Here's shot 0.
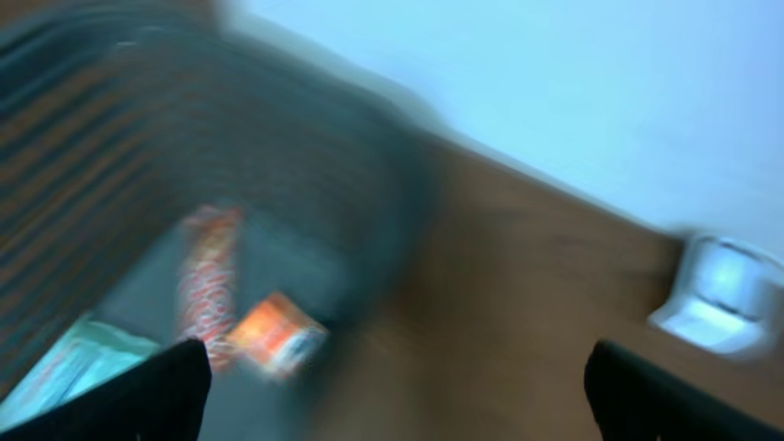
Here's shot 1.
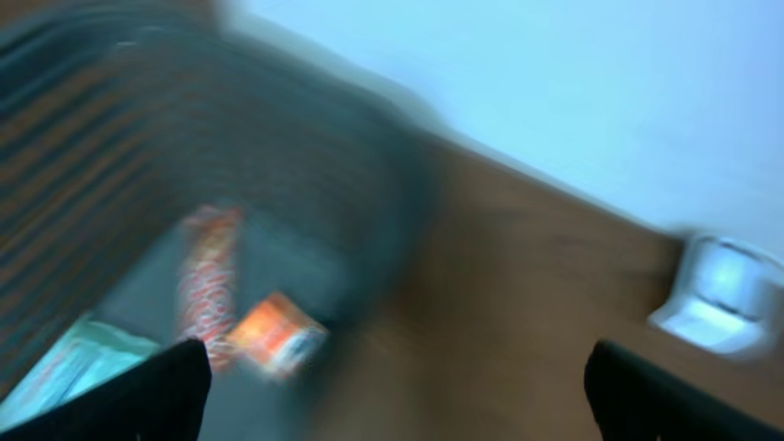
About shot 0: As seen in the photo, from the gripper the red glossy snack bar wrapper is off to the left.
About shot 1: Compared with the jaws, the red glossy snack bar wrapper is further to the left in the image.
